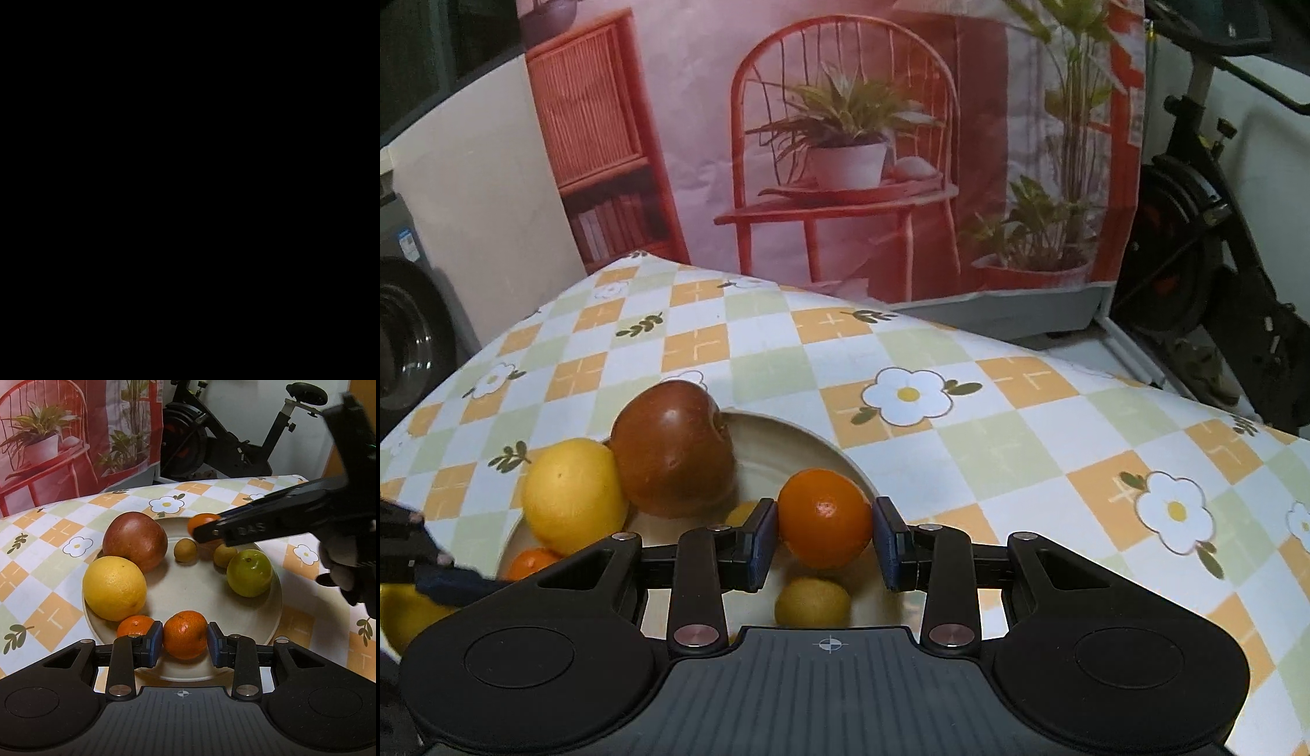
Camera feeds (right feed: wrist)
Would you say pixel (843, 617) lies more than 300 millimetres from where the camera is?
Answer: No
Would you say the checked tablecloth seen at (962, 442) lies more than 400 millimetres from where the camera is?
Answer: No
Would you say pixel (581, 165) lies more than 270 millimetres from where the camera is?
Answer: Yes
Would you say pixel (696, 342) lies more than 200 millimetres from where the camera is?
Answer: Yes
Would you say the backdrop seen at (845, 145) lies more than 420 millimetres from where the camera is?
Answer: Yes
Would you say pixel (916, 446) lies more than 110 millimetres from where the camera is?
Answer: Yes
